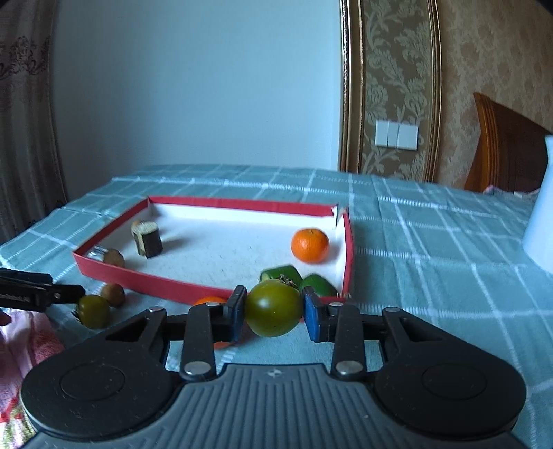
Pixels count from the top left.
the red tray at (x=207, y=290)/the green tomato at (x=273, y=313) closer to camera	The green tomato.
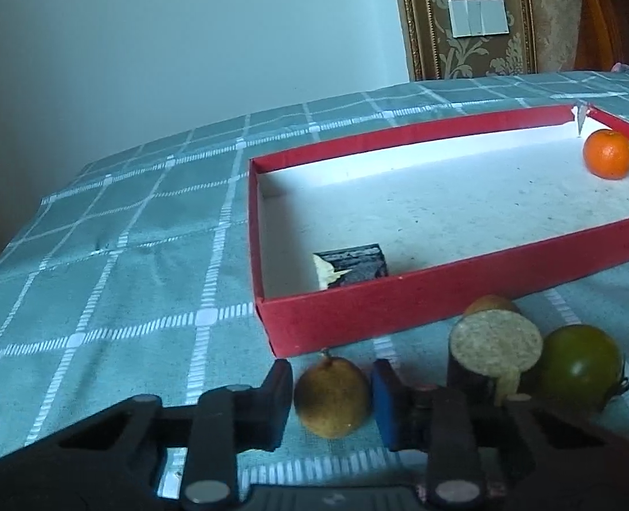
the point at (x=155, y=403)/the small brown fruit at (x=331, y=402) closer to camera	The point at (x=155, y=403).
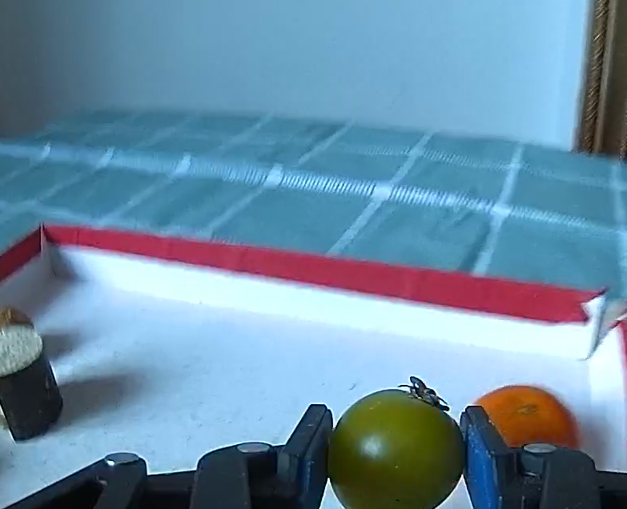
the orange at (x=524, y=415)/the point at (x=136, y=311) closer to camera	The orange at (x=524, y=415).
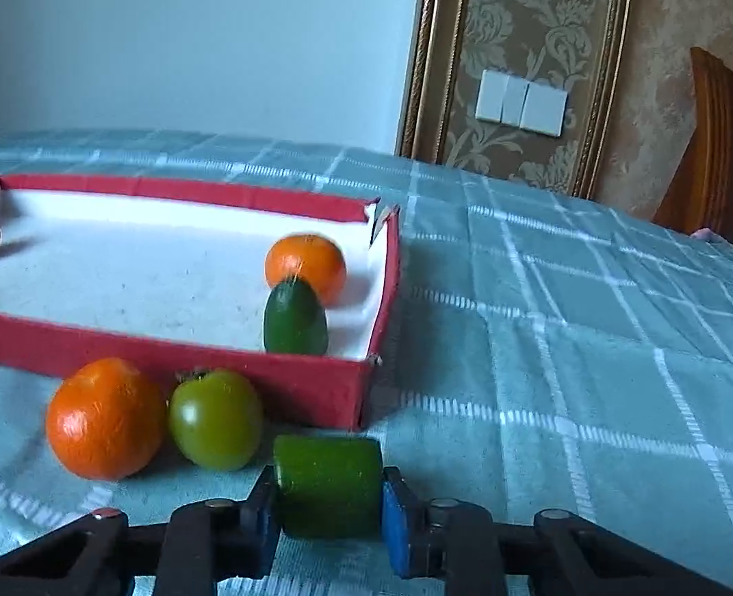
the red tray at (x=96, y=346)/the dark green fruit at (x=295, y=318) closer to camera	The red tray.
